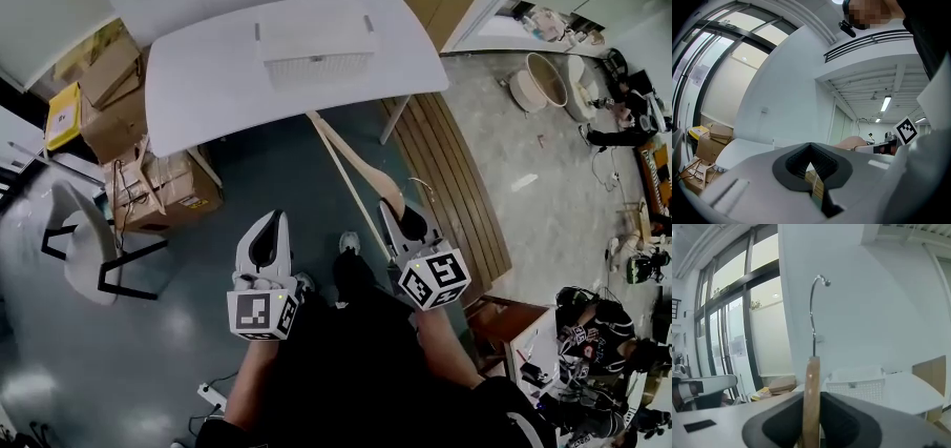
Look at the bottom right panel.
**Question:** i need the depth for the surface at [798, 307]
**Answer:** 4.3 feet

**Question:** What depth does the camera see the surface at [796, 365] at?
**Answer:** 4.2 feet

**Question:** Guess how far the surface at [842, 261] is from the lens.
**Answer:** 3.9 feet

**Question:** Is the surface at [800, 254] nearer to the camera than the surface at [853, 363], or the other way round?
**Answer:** the surface at [853, 363]

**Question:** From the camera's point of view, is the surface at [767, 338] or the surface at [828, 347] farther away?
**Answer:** the surface at [767, 338]

